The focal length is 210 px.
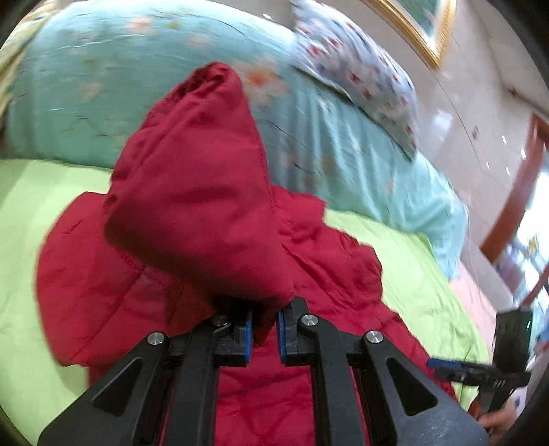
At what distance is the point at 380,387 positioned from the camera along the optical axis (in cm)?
4.0

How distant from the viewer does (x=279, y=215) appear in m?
0.381

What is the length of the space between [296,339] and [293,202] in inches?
14.23

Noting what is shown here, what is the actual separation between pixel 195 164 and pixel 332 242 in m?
0.391

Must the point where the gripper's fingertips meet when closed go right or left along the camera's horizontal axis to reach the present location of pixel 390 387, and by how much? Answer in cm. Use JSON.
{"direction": "right", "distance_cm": 3.6}

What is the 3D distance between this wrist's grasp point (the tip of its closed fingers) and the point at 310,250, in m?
0.261

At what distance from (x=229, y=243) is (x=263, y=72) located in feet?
1.131

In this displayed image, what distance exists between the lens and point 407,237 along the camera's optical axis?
0.724 meters

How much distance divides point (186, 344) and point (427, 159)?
1.010m

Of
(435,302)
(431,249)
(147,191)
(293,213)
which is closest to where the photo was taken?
(147,191)

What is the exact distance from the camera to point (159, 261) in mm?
61

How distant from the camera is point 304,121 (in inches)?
14.67

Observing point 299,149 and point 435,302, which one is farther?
point 435,302

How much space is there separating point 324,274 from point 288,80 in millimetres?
342

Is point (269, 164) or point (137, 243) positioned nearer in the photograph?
point (137, 243)

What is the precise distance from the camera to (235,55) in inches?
10.19

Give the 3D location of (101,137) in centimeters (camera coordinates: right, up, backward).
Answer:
(-28.2, 15.2, -26.5)

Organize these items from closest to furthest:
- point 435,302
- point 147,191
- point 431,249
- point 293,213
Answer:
point 147,191 < point 293,213 < point 435,302 < point 431,249

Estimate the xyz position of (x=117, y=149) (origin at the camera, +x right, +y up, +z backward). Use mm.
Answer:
(-257, 133, -290)

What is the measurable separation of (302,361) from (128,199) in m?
0.075

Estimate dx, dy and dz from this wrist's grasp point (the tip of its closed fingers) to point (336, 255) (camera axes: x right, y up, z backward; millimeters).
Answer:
(133, -20, -245)

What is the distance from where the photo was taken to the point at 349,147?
45.7 centimetres

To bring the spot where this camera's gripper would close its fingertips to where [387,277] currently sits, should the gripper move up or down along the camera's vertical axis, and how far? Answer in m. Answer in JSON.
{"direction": "down", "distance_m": 0.097}

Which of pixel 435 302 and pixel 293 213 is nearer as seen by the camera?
pixel 293 213

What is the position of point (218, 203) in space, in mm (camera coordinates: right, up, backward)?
(-14, 7, -65)

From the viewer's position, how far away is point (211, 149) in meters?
0.065

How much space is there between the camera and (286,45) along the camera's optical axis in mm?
277
